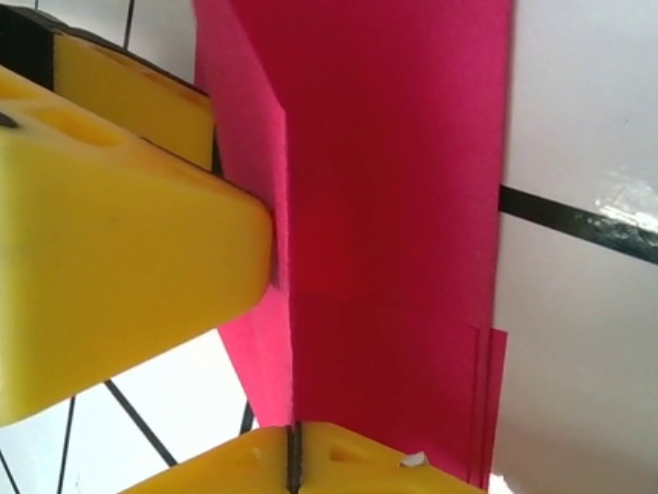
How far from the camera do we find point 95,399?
21.0 cm

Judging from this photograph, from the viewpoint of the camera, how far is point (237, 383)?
148mm

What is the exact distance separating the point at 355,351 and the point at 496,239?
0.03m

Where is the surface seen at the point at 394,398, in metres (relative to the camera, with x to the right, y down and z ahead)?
(0.011, 0.027, 0.109)

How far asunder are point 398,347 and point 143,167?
5.7 centimetres

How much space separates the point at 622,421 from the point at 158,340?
0.06 meters

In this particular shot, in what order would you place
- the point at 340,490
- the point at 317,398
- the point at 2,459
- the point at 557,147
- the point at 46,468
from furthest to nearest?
the point at 2,459 > the point at 46,468 > the point at 317,398 > the point at 557,147 > the point at 340,490

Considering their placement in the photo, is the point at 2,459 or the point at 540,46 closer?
the point at 540,46

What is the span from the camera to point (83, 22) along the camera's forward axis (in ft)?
0.72

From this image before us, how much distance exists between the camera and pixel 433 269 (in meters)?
0.10

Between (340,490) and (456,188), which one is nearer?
(340,490)

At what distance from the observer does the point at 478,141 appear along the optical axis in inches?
3.88

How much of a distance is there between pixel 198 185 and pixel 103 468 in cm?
16.6

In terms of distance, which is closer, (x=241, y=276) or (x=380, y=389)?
(x=241, y=276)

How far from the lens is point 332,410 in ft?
0.37

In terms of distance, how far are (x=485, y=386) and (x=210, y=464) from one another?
46mm

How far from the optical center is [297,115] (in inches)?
4.60

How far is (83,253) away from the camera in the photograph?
0.218 feet

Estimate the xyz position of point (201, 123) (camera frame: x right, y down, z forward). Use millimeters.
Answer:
(-28, -27, 128)

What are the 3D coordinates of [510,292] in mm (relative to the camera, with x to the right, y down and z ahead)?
(28, 7, 96)

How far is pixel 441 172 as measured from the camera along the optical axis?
102 mm

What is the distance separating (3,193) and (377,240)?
0.215 feet

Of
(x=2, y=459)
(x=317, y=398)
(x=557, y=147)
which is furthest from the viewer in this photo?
(x=2, y=459)
